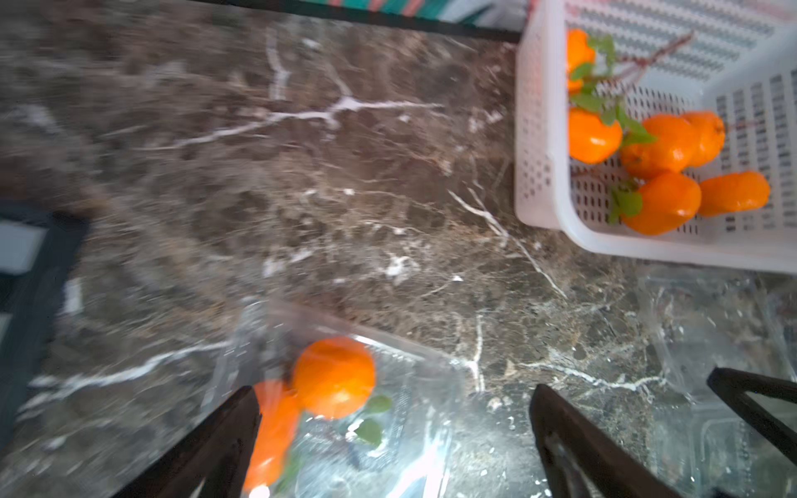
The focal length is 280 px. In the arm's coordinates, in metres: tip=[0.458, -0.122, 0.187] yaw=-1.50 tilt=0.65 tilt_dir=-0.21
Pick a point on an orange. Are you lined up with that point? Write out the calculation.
Orange: pixel (336, 369)
Spot straight below the gripper: (354, 328)
Gap right in the image ≈ -0.017 m
Gap up in the image ≈ -0.020 m
Image right, in the arm's axes = (cos(yaw), sin(yaw)) = (cos(-1.50), sin(-1.50)) = (0.071, -0.997)
Image up, in the arm's axes = (-sin(yaw), cos(yaw)) = (0.997, 0.071)
Move = gap right * image right + gap up * image up = -0.017 * (0.071, -0.997) + (-0.020) * (0.997, 0.071) = (-0.021, 0.016) m
Target = tip + move = (0.458, -0.122) + (-0.021, 0.016) = (0.437, -0.106) m
Distance to move = sqrt((-0.021)^2 + 0.016^2) = 0.026 m
Lined up (within 0.02 m)? 0.026 >= 0.02, so no
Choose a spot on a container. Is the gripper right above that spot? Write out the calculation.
Container: pixel (341, 467)
Spot straight below the gripper: (354, 328)
Gap right in the image ≈ -0.010 m
Gap up in the image ≈ -0.113 m
Image right, in the arm's axes = (cos(yaw), sin(yaw)) = (cos(-1.50), sin(-1.50)) = (0.071, -0.997)
Image up, in the arm's axes = (-sin(yaw), cos(yaw)) = (0.997, 0.071)
Move = gap right * image right + gap up * image up = -0.010 * (0.071, -0.997) + (-0.113) * (0.997, 0.071) = (-0.113, 0.002) m
Target = tip + move = (0.458, -0.122) + (-0.113, 0.002) = (0.345, -0.120) m
Distance to move = sqrt((-0.113)^2 + 0.002^2) = 0.113 m
Lined up (within 0.02 m)? 0.113 >= 0.02, so no
